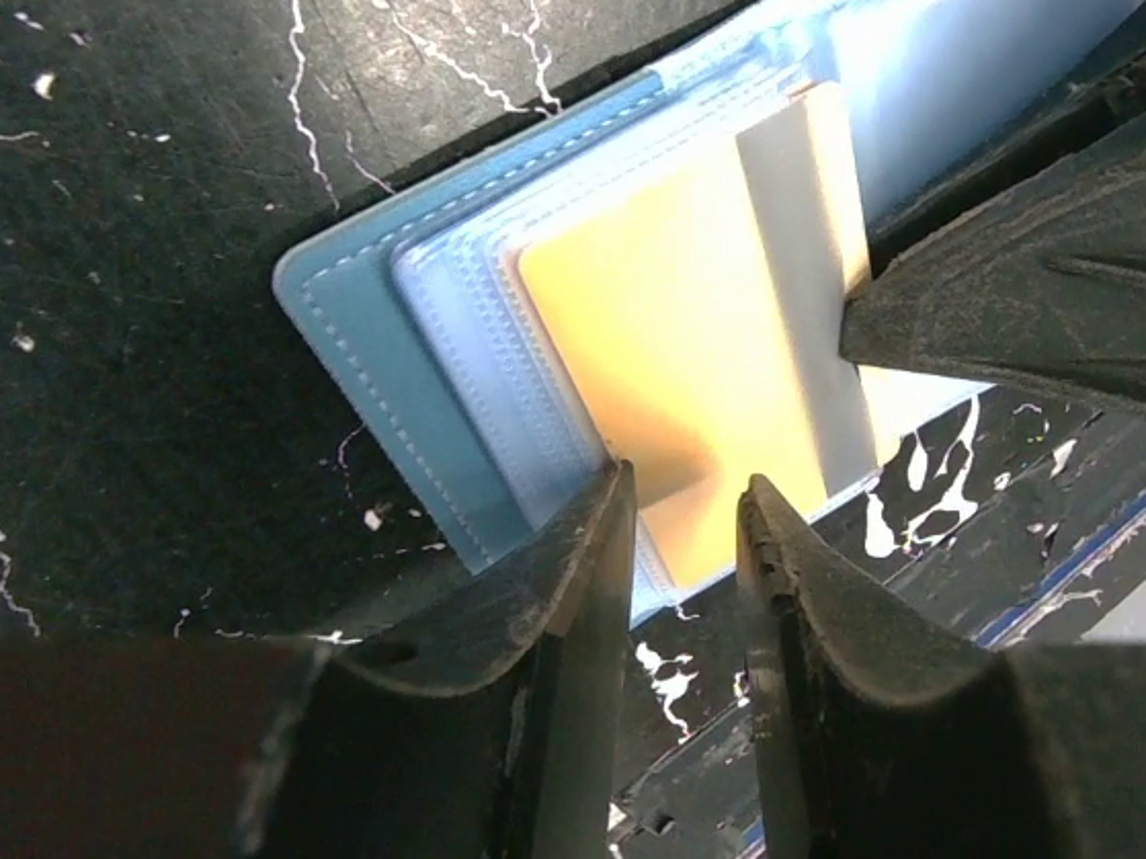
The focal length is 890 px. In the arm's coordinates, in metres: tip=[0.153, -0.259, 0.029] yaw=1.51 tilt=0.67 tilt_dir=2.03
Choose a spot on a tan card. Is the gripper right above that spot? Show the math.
Tan card: pixel (661, 347)
Where the gripper would land: (667, 470)
Error right in the picture ≈ -0.001 m
Error up in the picture ≈ 0.025 m
Picture right, in the arm's axes = (cos(yaw), sin(yaw)) = (cos(1.51), sin(1.51)) = (0.061, 0.998)
Picture up, in the arm's axes = (-sin(yaw), cos(yaw)) = (-0.998, 0.061)
Move = error right * picture right + error up * picture up = -0.001 * (0.061, 0.998) + 0.025 * (-0.998, 0.061) = (-0.025, 0.001) m
Target = tip + move = (0.153, -0.259) + (-0.025, 0.001) = (0.128, -0.258) m
Length of the move = sqrt((-0.025)^2 + 0.001^2) = 0.025 m
Lined up (within 0.02 m)? 0.025 >= 0.02, so no
